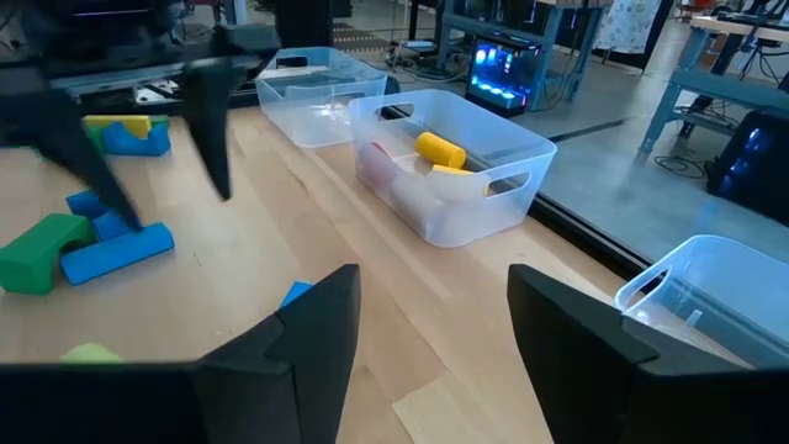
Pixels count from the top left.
[request] In this picture, the blue block @ (94, 260) is left of the gripper or right?
[reply] Left!
[request] How deep is the blue block @ (94, 260) relative to the fingertips, in the gripper's pointing direction?
[reply] Approximately 18.2 centimetres.
